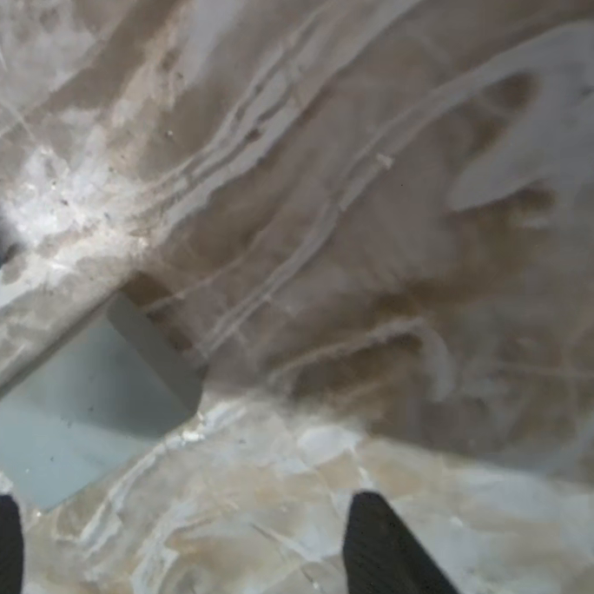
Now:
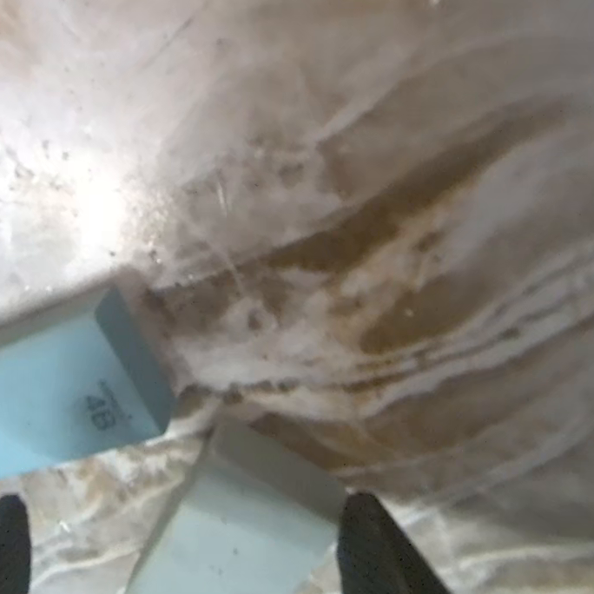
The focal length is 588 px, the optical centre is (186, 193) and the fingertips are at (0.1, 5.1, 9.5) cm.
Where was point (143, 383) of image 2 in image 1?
out of view
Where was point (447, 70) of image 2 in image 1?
out of view
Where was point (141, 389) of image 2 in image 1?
out of view
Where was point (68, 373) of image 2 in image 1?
out of view
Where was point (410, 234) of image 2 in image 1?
[153, 56]
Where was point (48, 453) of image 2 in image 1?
out of view
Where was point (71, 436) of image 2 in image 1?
out of view
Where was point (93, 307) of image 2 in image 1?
out of view
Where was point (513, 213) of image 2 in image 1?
[227, 19]
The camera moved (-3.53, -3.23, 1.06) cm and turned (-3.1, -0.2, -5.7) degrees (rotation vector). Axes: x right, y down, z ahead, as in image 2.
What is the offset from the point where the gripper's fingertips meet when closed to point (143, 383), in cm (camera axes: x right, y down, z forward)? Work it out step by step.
In image 1: out of view, so can't triangulate
Estimated depth ~ 9.9 cm
Right of the camera ~ -0.7 cm
Down from the camera ~ 3.0 cm
From the fingertips = (right, down, depth) - fingertips = (-0.7, 3.0, 9.9) - (0.1, 5.1, 9.5) = (-0.8, -2.1, 0.4) cm
Would closing now pinch that exact spot? maybe
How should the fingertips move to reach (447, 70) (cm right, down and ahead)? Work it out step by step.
In image 1: out of view, so can't triangulate
Estimated depth ~ 7.7 cm
Right of the camera = (x - centre x) * depth / focal length = (447 - 186) * 7.7 / 588 = 3.4 cm
Down from the camera = (y - centre y) * depth / focal length = (70 - 193) * 7.7 / 588 = -1.6 cm
From the fingertips = (right, down, depth) - fingertips = (3.4, -1.6, 7.7) - (0.1, 5.1, 9.5) = (3.3, -6.7, -1.8) cm
Would closing now pinch that exact spot? no
